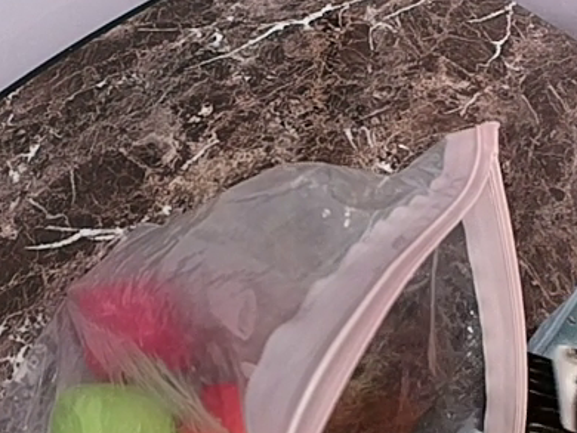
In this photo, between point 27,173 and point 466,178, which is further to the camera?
point 27,173

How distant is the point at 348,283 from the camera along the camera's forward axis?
0.100m

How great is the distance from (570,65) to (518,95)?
126mm

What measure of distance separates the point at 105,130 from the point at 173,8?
193 millimetres

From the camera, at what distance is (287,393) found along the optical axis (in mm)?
80

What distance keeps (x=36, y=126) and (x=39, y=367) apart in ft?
0.743

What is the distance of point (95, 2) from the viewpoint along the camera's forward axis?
0.493 m

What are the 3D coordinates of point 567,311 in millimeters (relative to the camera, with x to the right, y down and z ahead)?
(174, 57, 280)

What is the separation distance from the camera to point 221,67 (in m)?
0.476

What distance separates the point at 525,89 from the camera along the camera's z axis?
1.657 feet

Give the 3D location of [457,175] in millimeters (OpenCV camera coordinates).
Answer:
(48, -12, 139)

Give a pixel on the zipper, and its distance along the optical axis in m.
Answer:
(506, 330), 0.156 m

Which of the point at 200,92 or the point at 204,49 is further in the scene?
the point at 204,49

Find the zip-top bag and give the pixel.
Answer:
(179, 314)

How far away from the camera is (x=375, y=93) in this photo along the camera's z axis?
18.62 inches

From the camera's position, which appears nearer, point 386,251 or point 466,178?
point 386,251

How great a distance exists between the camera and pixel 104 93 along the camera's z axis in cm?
44.6

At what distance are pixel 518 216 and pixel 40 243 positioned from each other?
0.392 meters

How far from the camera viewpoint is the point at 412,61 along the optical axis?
0.507 meters
